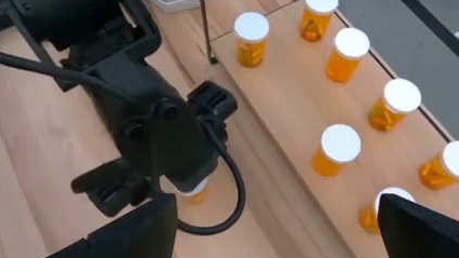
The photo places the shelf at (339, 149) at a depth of 38.3 cm.
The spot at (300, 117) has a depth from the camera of 47.7 cm.
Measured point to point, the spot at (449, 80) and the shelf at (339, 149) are 145.9 cm apart.
